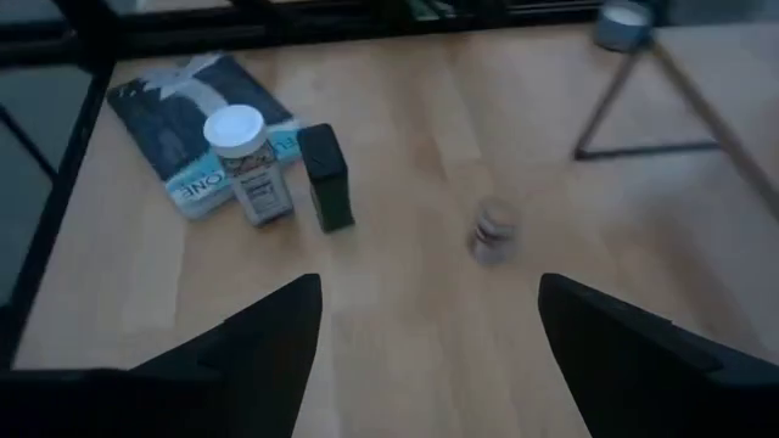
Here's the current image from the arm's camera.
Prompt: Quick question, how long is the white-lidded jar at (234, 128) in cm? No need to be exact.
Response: 11cm.

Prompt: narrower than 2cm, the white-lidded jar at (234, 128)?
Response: No.

